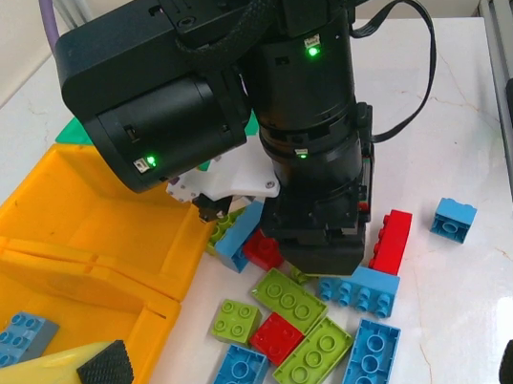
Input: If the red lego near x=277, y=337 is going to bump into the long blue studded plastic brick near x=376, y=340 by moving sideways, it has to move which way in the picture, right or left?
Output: Right
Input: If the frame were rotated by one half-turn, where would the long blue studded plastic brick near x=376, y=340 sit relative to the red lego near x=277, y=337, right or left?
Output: Left
